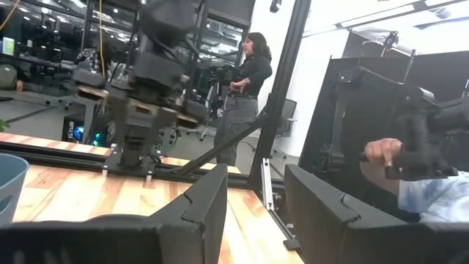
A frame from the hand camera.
Is the teal bin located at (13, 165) still farther away than 100 millimeters along the line the tool tip is pointing? (Y/N)
Answer:
Y.
Looking at this frame, should the TCP go left to align with the teal bin? (Y/N)
Answer:
Y.
